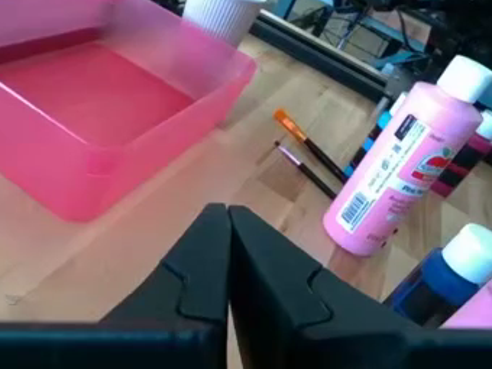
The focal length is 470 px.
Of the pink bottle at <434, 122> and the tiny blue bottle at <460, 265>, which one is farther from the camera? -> the pink bottle
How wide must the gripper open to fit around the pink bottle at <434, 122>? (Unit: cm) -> 4.7 centimetres
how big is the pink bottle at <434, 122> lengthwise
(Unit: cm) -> 16.3 centimetres
